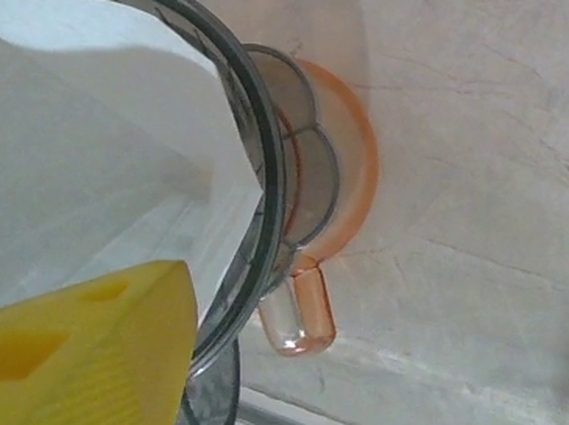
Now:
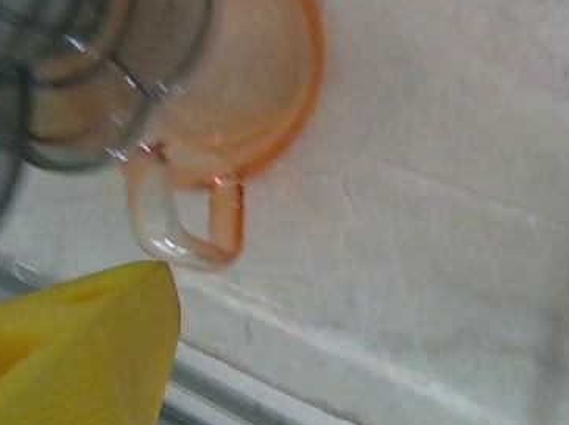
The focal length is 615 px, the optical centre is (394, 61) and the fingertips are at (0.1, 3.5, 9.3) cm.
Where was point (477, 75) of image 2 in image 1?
[499, 170]
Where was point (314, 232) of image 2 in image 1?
[372, 299]
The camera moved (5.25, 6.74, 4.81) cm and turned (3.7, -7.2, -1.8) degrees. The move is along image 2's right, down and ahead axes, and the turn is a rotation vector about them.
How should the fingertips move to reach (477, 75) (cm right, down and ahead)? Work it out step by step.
Match in image 1: (499, 170)
Lens distortion: small
Corrected for the turn = (499, 170) rotated by (-3.7, 7.2, 1.8) degrees = (579, 220)
Parallax in y = 220 - 75 = 145 px
Pixels from centre = 220 - 61 = 159 px
Depth = (focal length * move down - pixels from centre * move ahead) / parallax = (615 * 6.74 - 159 * 4.81) / 145 = (4145.1 - 764.79) / 145 = 3380.31 / 145 = 23.3 cm
Right of the camera = (x - centre x) * depth / focal length = (477 - 394) * 23.3 / 615 = 3.1 cm
Down from the camera = (y - centre y) * depth / focal length = (75 - 61) * 23.3 / 615 = 0.5 cm
Offset = (right, down, depth) - fingertips = (3.1, 0.5, 23.3) - (0.1, 3.5, 9.3) = (3.0, -3.0, 14.0) cm
Between the fingers? no
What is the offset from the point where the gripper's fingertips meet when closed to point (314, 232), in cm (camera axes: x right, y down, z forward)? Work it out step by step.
Match in image 1: (372, 299)
Lens distortion: small
Corrected for the turn = (372, 299) rotated by (-3.7, 7.2, 1.8) degrees = (442, 347)
Parallax in x = 442 - 314 = 128 px
Pixels from centre = 442 - 394 = 48 px
Depth = (focal length * move right - pixels from centre * move ahead) / parallax = (615 * 5.25 - 48 * 4.81) / 128 = (3228.75 - 230.88) / 128 = 2997.87 / 128 = 23.4 cm
Right of the camera = (x - centre x) * depth / focal length = (314 - 394) * 23.4 / 615 = -3.0 cm
Down from the camera = (y - centre y) * depth / focal length = (232 - 61) * 23.4 / 615 = 6.5 cm
Offset = (right, down, depth) - fingertips = (-3.0, 6.5, 23.4) - (0.1, 3.5, 9.3) = (-3.1, 3.0, 14.1) cm
Between the fingers? no
